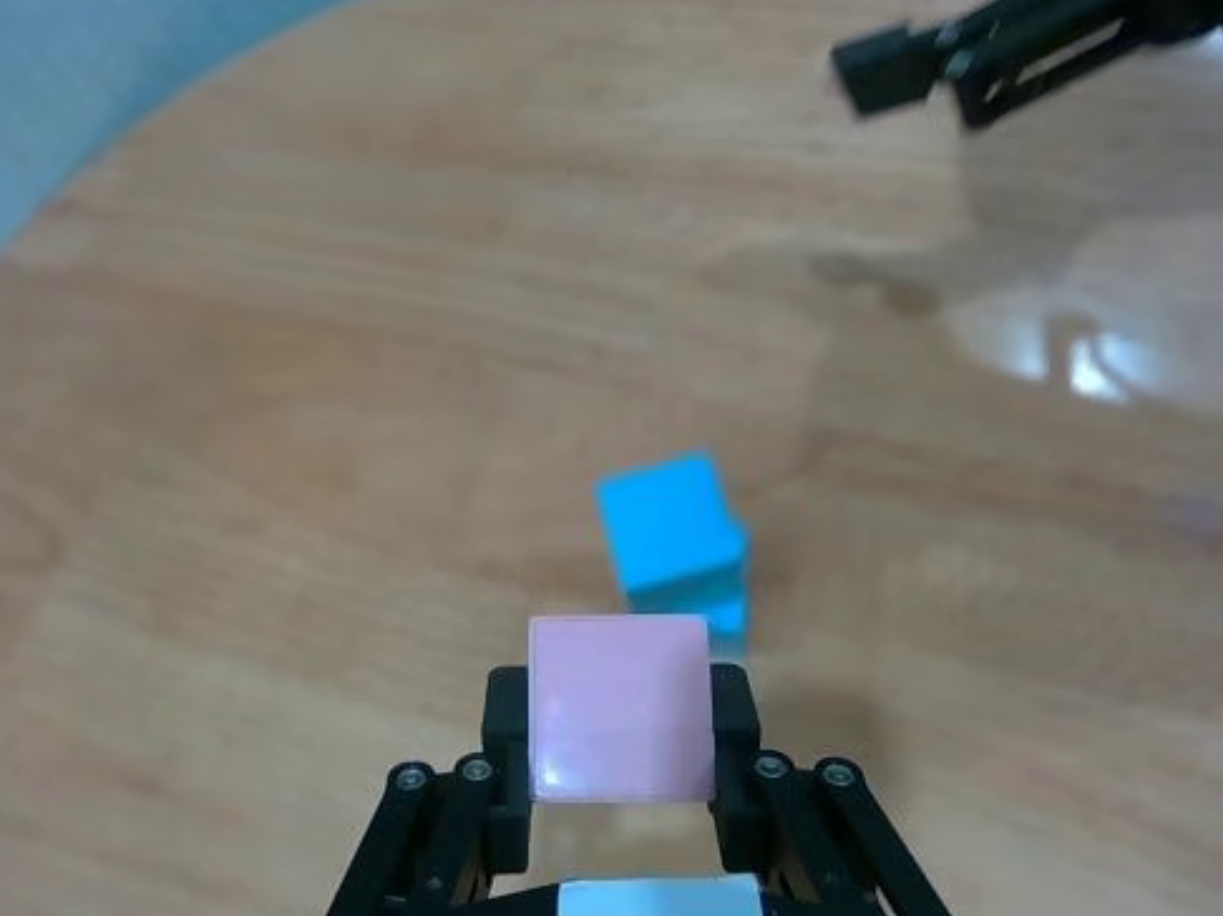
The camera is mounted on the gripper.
width (the pink block seen at (620, 685)): 3.0 cm
the pink block seen at (620, 685) or the blue block seen at (680, 547) nearer camera: the pink block
distance between the pink block seen at (620, 685) and the blue block seen at (680, 547): 8.1 cm
